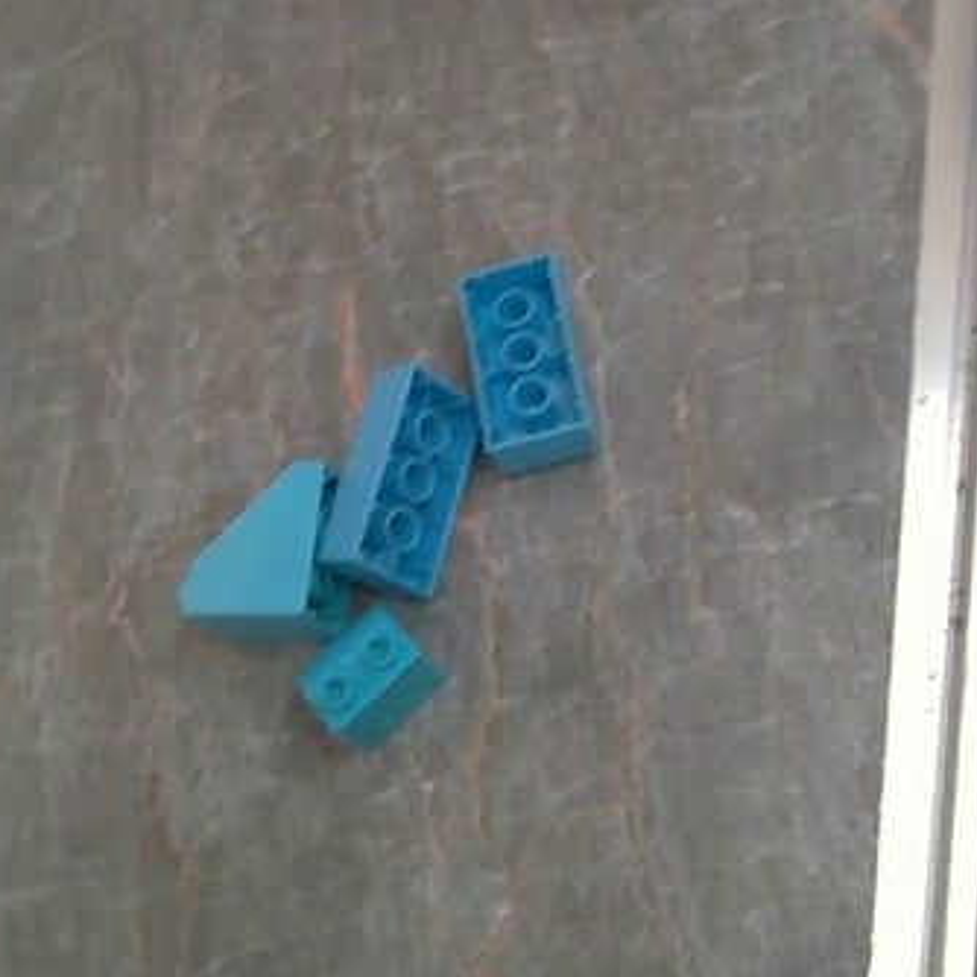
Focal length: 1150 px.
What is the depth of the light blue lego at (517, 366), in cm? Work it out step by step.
Actual size ~ 3.5 cm
Opposite edges: (475, 375), (581, 353)
Apparent size = sqrt((581 - 475)**2 + (375 - 353)**2) = 108 px
Depth = focal length * actual size / apparent size = 1150 * 3.5 / 108 = 37.3 cm
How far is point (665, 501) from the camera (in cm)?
34.7
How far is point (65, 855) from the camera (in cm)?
34.5
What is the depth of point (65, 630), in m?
0.377
